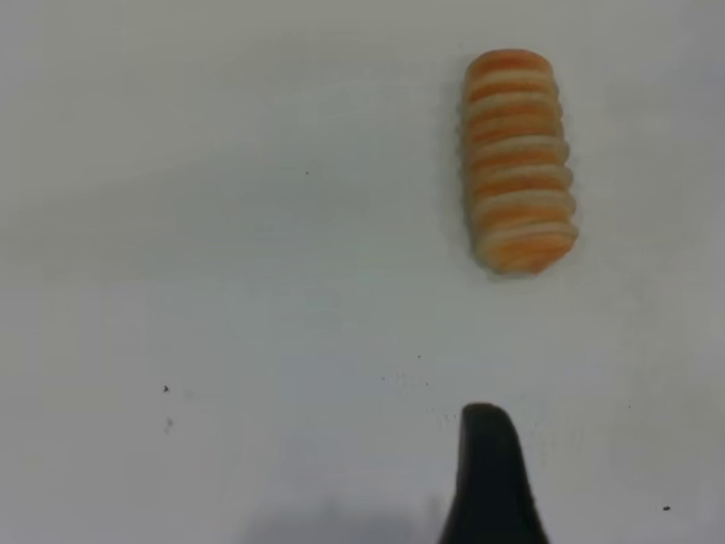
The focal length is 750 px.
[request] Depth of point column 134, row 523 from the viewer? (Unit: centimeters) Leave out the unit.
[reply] 42.7
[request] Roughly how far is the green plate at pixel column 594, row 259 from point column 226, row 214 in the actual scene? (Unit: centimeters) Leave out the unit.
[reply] no green plate in this image
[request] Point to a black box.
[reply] not in this picture
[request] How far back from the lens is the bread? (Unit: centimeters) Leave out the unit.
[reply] 45.4
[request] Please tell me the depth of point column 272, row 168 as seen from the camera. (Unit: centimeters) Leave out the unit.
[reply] 49.8
